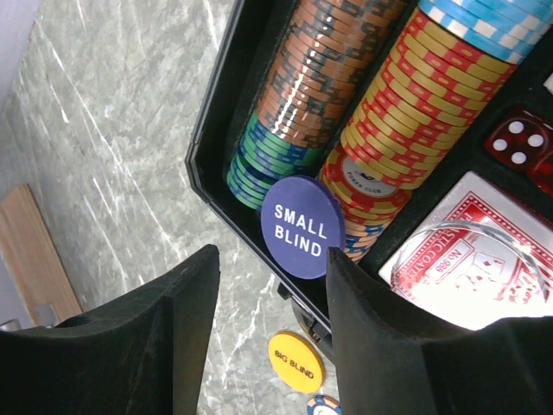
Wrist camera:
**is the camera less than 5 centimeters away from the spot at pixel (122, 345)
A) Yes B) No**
B

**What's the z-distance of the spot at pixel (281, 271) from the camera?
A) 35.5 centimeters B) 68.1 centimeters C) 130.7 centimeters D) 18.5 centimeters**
D

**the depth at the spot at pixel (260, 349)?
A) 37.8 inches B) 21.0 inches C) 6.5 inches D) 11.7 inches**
D

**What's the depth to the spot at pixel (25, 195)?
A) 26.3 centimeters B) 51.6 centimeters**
B

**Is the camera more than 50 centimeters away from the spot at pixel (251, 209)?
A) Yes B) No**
B

